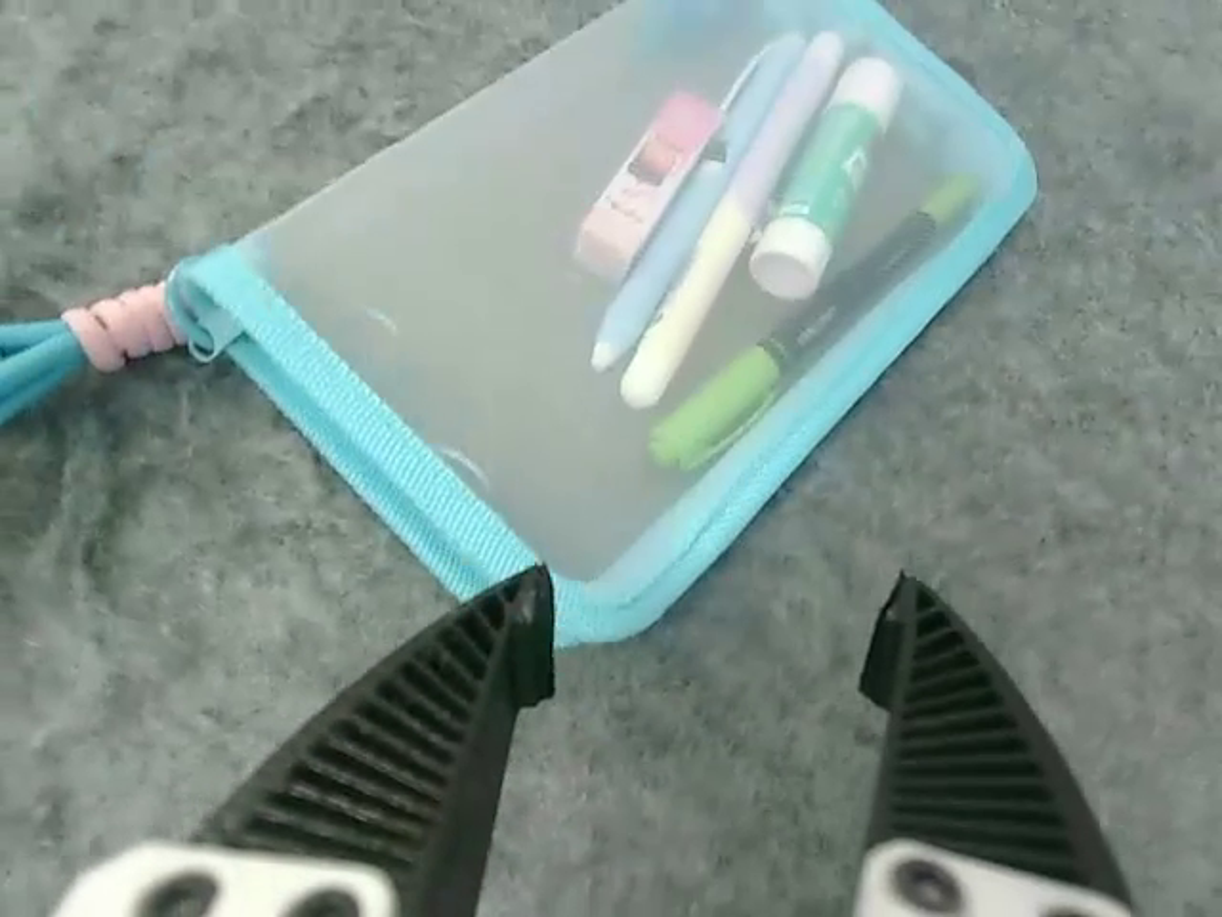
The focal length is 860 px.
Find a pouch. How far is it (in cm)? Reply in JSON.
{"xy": [442, 365], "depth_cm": 21.9}
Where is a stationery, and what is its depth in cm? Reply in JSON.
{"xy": [764, 213], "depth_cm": 25.4}
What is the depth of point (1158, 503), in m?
0.24
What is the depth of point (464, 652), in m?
0.11
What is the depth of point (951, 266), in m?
0.25
